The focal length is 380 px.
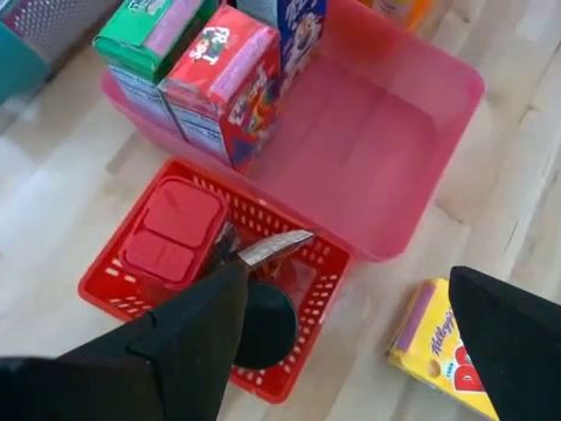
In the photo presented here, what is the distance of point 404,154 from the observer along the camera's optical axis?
34.9 cm

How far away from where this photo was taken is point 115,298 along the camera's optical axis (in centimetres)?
26.9

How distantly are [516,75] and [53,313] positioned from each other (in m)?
0.483

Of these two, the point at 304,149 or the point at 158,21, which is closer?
the point at 158,21

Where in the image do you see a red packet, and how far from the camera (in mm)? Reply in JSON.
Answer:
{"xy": [178, 228], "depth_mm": 236}

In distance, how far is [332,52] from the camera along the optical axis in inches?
14.59

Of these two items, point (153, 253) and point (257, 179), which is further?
point (257, 179)

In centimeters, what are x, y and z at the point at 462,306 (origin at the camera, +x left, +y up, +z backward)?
(-4.8, -2.6, -9.6)

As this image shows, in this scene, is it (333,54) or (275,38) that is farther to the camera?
(333,54)

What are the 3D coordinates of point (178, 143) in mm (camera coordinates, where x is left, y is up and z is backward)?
(73, 49, -282)

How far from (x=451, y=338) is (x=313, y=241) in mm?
122

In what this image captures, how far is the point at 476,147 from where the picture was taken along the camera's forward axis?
353 millimetres

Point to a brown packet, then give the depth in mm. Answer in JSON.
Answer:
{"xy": [271, 249], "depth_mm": 221}

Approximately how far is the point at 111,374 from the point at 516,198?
1.247ft

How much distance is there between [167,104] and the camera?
24.9 centimetres

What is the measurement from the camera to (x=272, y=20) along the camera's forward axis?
266 mm

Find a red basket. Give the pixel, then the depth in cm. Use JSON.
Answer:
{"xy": [279, 381], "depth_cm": 24.2}

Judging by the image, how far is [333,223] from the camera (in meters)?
0.326

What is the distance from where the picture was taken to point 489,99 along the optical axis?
0.369m

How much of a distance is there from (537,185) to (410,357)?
0.719 feet
